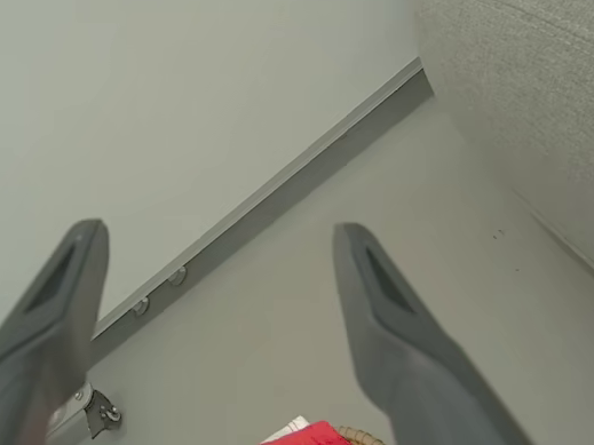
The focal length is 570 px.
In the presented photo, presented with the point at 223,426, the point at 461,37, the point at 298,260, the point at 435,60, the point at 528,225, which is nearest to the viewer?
the point at 461,37

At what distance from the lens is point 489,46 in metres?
0.351

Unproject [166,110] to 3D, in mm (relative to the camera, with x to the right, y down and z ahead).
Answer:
(-170, -147, 716)

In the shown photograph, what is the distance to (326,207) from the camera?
0.832 metres

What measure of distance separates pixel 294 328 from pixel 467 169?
0.289 metres

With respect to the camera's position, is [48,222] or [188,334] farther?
[188,334]

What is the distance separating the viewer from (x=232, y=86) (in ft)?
2.373

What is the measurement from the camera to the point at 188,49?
67.9cm

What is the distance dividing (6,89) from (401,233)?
20.43 inches

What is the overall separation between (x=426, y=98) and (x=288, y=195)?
9.62 inches

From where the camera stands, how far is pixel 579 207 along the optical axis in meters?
0.348

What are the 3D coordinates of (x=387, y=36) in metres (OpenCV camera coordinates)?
(0.116, -0.242, 0.744)

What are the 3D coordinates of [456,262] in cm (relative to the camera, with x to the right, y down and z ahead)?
(17.0, 4.3, 65.5)

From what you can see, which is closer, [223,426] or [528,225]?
[528,225]

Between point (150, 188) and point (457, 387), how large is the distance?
739mm

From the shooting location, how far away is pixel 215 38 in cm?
68.0

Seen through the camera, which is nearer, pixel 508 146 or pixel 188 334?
pixel 508 146

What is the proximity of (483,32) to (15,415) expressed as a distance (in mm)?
348

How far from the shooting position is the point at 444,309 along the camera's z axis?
63.2cm

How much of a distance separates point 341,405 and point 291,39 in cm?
43.9

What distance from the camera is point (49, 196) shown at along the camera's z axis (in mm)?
740

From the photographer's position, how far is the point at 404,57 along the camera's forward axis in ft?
2.521

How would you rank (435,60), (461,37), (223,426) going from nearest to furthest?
(461,37), (435,60), (223,426)
